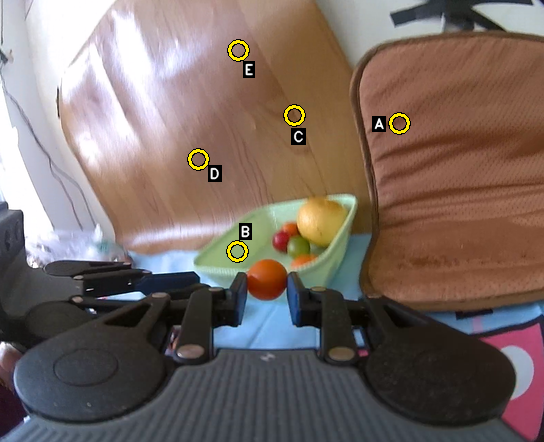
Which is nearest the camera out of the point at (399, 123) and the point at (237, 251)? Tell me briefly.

Should be the point at (399, 123).

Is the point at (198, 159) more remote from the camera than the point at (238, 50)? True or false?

true

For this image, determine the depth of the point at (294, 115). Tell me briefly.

Approximately 0.310 metres.

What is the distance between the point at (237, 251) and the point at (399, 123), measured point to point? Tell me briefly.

approx 0.266 metres

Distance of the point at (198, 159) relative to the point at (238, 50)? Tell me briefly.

Straight line: 0.197 metres.

